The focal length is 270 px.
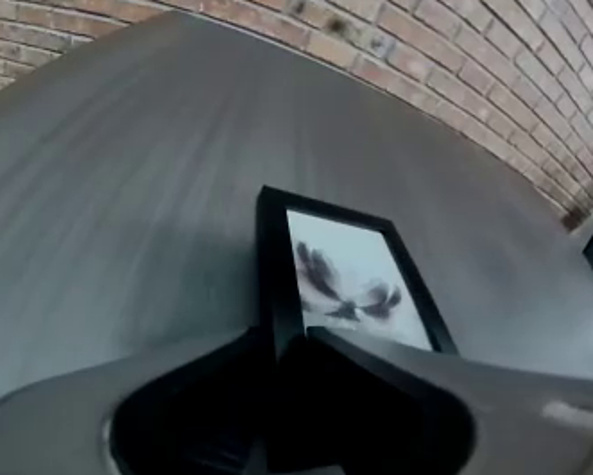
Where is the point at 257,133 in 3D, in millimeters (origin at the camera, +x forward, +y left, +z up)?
(251, 39, 101)

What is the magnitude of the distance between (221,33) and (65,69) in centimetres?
33.4

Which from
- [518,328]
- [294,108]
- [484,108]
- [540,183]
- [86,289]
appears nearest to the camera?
[86,289]

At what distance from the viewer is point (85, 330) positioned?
0.10 m

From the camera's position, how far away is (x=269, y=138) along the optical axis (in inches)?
10.00

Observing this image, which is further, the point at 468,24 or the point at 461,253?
the point at 468,24

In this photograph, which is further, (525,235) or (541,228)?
(541,228)

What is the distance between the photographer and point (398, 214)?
0.27m

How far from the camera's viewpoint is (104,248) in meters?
0.13

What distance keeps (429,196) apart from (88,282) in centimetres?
35.7

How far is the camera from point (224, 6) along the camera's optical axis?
0.43 m

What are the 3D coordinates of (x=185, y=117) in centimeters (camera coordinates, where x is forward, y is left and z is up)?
(22.1, 10.2, 10.8)

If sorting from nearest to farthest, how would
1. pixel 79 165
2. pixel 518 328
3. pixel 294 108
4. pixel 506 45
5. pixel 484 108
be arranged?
pixel 79 165 → pixel 518 328 → pixel 294 108 → pixel 506 45 → pixel 484 108

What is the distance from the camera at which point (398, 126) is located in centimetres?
45.9

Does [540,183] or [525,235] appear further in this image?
[540,183]

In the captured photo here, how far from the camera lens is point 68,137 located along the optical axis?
15.3 cm

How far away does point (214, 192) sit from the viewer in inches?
7.23

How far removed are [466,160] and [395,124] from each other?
0.21 meters

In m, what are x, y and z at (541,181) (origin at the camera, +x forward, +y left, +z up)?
(0.834, -0.957, 0.184)

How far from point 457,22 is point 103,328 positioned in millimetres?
773

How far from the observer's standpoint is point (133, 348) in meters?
0.11

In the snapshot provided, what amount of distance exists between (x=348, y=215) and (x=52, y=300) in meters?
0.18

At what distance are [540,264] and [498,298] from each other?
0.23 metres
